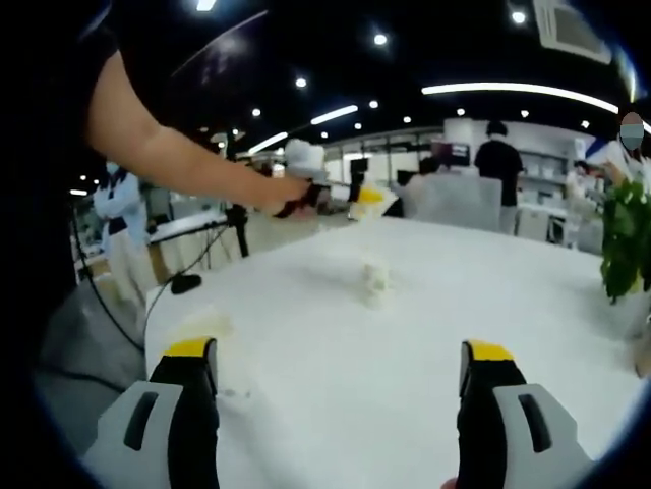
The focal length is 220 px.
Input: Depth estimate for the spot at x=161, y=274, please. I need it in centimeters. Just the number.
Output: 139.5
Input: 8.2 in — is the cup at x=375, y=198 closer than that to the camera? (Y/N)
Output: N.
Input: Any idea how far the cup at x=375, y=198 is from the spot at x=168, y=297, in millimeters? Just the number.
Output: 554
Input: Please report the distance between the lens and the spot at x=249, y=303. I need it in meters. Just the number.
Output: 0.415
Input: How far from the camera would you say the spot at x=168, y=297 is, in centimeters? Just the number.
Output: 42.3
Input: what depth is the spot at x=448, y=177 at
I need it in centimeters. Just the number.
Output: 96.6
